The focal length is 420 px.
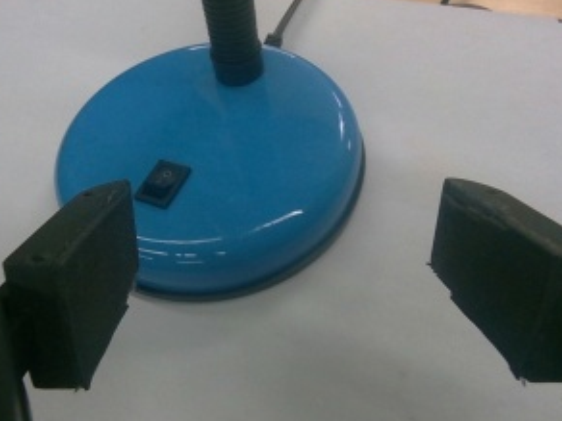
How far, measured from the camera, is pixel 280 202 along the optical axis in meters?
0.159

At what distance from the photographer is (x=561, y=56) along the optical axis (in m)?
0.236

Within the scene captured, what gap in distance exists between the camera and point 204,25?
272 mm

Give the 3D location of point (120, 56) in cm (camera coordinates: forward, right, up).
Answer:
(25.7, -10.2, 9.7)

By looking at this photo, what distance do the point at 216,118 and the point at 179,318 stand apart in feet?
0.285

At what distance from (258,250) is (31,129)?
15.9 centimetres

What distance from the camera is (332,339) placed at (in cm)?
15.2

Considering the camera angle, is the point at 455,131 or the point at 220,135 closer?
the point at 220,135

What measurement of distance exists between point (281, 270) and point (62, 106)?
0.167 metres

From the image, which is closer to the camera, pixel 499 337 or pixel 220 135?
pixel 499 337

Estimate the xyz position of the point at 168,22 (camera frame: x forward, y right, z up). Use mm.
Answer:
(278, -76, 128)

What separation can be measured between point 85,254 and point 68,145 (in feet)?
0.425

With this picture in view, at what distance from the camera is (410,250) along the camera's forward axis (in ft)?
0.562

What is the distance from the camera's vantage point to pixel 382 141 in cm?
20.6

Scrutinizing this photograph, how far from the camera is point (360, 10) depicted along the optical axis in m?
0.271

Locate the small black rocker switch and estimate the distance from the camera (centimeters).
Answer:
(164, 183), 16.3 centimeters

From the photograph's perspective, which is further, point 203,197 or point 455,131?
point 455,131

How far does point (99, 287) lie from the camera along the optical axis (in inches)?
3.05
